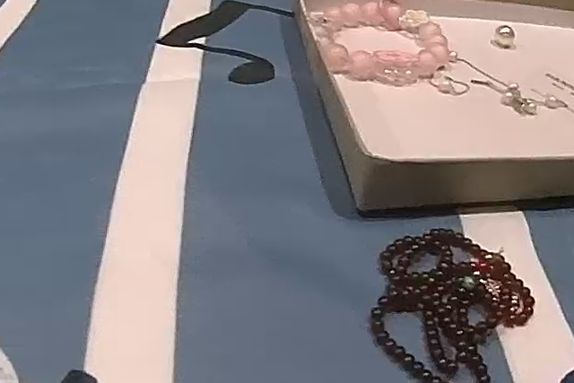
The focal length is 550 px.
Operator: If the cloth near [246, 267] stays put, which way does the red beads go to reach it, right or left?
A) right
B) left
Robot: B)
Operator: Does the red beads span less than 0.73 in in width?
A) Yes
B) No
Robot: B)
